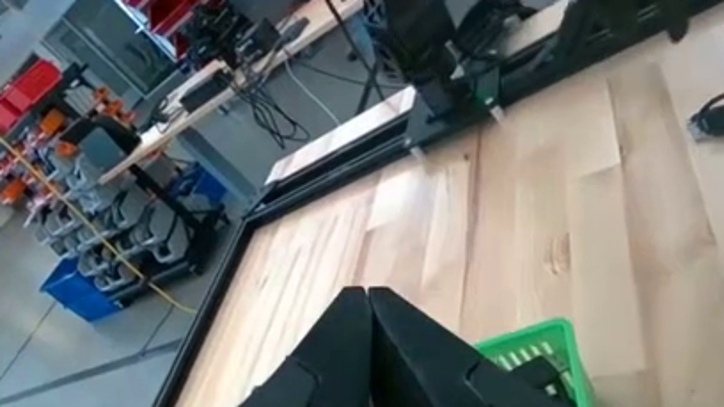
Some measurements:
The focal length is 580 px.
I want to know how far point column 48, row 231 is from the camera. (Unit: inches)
It's about 132.0 inches away.

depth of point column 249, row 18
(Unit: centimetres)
It's 244.3 centimetres away.

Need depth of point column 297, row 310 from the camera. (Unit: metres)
The camera is 0.637 metres from point column 297, row 310.

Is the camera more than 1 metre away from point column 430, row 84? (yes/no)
no

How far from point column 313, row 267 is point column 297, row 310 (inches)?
It's about 2.4 inches.

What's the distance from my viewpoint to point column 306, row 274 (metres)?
That's 0.680 metres.

